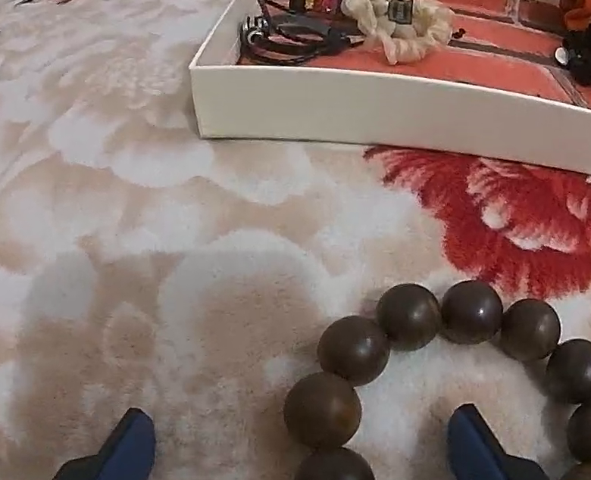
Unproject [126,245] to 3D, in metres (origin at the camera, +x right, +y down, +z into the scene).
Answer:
(-0.059, 0.001, 0.157)

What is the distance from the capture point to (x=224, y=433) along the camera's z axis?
113 millimetres

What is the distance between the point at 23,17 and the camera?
40.8 cm

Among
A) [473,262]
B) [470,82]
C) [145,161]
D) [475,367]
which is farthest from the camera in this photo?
[470,82]

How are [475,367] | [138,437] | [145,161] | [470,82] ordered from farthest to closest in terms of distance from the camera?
[470,82] > [145,161] > [475,367] > [138,437]

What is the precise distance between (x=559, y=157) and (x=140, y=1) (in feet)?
1.179

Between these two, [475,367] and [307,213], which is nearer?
[475,367]

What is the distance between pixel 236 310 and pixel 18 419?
2.97 inches

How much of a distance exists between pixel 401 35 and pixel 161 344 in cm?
22.2

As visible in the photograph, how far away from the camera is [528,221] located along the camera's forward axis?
16.8 centimetres

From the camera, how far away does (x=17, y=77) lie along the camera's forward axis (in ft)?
0.905

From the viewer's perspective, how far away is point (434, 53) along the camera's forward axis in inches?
10.50

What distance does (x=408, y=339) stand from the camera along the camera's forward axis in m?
0.124

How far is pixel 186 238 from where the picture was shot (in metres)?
0.160

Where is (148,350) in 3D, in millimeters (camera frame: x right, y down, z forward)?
(-43, 31, 130)

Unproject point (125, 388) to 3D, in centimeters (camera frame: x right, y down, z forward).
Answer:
(-4.8, 4.1, 12.1)

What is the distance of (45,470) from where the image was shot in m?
0.103

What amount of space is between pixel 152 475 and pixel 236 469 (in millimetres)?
22

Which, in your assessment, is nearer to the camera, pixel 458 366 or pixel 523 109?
pixel 458 366

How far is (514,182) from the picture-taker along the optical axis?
18.2 cm

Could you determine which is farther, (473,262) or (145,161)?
(145,161)

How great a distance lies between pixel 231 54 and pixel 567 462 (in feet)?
0.765

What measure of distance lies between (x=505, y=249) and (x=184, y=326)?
0.113 meters
